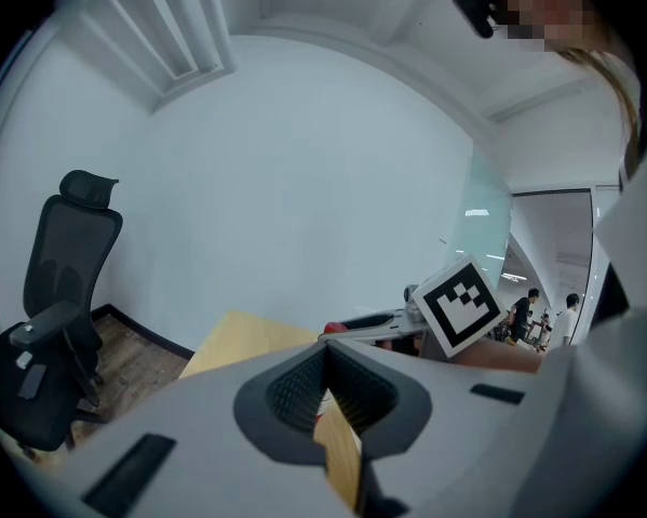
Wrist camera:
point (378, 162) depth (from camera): 90.9 cm
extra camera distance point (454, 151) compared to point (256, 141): 21.1 cm
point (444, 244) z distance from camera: 107.0 cm
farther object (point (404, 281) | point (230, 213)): point (404, 281)
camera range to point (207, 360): 30.6 cm
